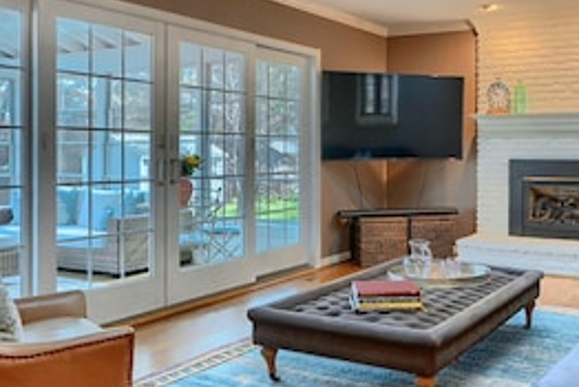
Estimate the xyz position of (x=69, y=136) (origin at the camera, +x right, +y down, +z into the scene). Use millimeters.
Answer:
(-1294, -362, 4106)

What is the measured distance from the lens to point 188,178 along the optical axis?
489cm

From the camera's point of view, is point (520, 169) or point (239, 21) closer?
point (239, 21)

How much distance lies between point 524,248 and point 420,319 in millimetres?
3166

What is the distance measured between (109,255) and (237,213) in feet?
4.05

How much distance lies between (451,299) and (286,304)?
2.77 feet

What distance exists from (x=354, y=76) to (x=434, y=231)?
1.70 metres

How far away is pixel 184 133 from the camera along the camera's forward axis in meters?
4.83

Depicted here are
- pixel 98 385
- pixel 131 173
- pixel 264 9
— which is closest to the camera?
pixel 98 385

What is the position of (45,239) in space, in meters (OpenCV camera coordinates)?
(-1.37, 0.25, 3.99)

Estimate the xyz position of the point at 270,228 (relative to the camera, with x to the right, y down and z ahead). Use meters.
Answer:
(-0.13, 0.30, 5.77)

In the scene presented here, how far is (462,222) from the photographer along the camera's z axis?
6.56 meters

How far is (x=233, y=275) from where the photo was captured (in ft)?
17.5

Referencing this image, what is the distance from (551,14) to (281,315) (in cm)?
433

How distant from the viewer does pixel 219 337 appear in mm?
4051

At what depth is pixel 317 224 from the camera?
613 centimetres

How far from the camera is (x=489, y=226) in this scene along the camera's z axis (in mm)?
6294

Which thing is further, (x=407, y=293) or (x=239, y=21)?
(x=239, y=21)

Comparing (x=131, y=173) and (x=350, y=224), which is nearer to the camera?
(x=131, y=173)

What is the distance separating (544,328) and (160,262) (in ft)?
8.56

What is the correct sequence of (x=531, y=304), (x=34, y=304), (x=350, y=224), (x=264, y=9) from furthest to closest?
(x=350, y=224) > (x=264, y=9) > (x=531, y=304) > (x=34, y=304)

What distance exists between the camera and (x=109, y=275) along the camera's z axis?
4401mm

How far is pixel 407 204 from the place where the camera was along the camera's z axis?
6940mm
